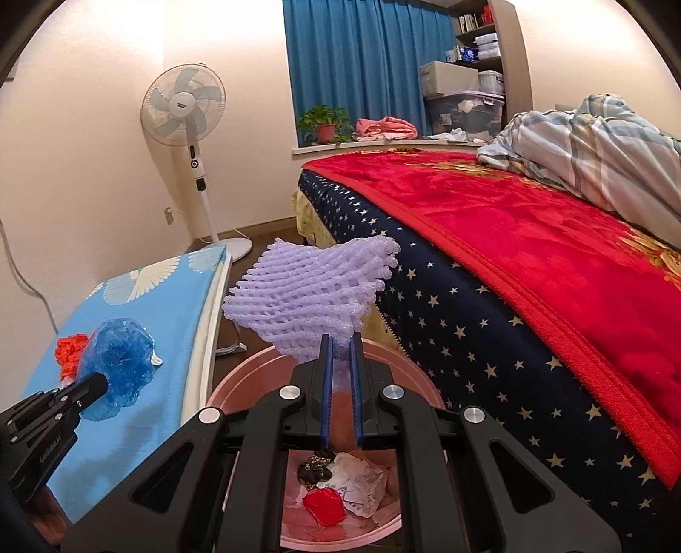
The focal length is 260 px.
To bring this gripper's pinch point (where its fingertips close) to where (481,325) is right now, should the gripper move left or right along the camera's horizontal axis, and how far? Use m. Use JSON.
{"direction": "right", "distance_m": 0.096}

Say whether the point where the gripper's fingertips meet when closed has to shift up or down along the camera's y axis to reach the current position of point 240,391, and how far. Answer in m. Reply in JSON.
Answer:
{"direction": "down", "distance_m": 0.099}

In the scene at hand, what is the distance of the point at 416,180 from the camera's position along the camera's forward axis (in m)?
0.39

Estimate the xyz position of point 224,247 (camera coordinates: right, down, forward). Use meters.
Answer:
(-0.281, -0.079, 0.592)

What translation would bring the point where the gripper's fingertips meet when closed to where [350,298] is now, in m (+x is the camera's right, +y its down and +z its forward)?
(0.005, -0.026, 0.013)

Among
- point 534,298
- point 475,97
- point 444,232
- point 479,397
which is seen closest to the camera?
point 534,298

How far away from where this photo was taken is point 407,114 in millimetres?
2035

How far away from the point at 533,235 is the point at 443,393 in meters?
0.18

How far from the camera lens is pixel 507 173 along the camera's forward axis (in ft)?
1.78

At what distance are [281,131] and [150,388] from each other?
151.9cm

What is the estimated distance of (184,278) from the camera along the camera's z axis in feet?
1.61

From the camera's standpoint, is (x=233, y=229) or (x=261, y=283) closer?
(x=261, y=283)

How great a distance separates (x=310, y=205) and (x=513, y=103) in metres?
2.24

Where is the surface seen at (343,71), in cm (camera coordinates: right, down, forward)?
(2.8, -180.5, 174.0)

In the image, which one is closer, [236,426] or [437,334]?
[236,426]

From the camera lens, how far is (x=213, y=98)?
93.4 cm

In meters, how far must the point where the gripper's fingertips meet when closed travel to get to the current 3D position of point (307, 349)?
0.03

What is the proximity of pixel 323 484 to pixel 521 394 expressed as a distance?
1.296ft

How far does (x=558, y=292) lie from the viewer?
0.434 feet

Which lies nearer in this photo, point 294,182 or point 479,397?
point 479,397

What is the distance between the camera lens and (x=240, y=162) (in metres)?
1.38

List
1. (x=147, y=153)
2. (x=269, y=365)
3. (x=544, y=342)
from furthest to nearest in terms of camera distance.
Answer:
1. (x=147, y=153)
2. (x=269, y=365)
3. (x=544, y=342)

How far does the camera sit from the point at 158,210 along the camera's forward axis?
1045mm

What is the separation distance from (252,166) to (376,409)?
1.61 metres

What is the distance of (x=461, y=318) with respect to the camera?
180mm

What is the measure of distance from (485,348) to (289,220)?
1.61 m

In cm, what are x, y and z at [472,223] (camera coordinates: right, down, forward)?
(13.7, -5.8, 24.2)
